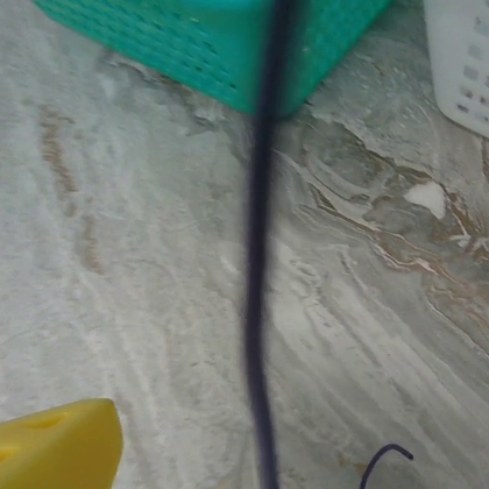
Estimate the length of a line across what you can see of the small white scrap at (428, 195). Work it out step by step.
Actual size ≈ 1.8 cm
Opposite edges: (413, 186), (445, 205)
Apparent size = √((445 - 413)² + (205 - 186)²) = 37 px
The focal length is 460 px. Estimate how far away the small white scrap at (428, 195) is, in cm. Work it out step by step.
Depth = focal length × actual size / apparent size = 460 × 1.8 / 37 = 22.4 cm
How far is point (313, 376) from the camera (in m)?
0.188
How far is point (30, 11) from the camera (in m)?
0.311
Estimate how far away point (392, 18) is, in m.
0.289
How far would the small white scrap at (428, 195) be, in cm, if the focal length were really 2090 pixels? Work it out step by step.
Depth = focal length × actual size / apparent size = 2090 × 1.8 / 37 = 101.7 cm
